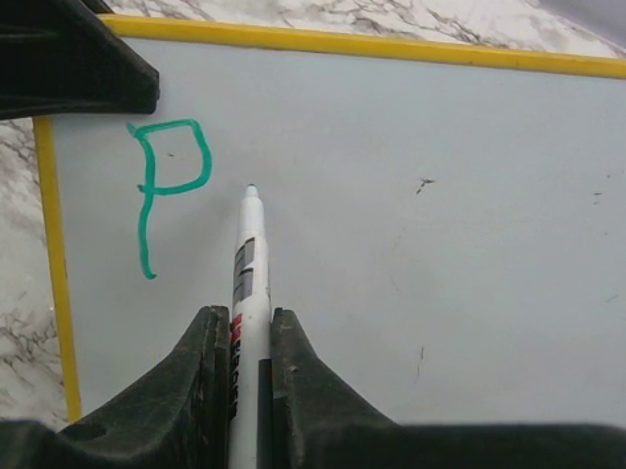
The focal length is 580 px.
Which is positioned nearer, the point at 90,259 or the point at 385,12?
the point at 90,259

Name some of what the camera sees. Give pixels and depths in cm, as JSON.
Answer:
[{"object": "marker", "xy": [250, 239], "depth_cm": 16.6}]

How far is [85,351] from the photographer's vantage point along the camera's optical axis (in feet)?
0.76

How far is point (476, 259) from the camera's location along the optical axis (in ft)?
0.79

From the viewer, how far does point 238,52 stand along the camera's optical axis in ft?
0.60

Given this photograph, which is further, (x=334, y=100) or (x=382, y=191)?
(x=382, y=191)

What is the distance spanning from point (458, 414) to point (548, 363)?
0.162 ft

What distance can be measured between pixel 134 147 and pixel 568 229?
17.4 cm

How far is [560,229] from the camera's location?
240 millimetres

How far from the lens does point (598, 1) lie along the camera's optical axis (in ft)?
1.87

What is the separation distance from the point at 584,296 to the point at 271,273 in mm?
141

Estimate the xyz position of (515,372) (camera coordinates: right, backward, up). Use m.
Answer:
(0.096, -0.279, -0.067)

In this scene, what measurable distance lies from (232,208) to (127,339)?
0.07 m

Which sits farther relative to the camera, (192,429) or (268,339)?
(268,339)

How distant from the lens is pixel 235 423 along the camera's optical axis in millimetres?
116

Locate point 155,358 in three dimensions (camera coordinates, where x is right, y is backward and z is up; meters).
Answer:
(-0.067, -0.237, -0.052)

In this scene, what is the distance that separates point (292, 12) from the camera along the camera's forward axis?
0.51 metres

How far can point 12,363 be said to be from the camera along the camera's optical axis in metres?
0.35
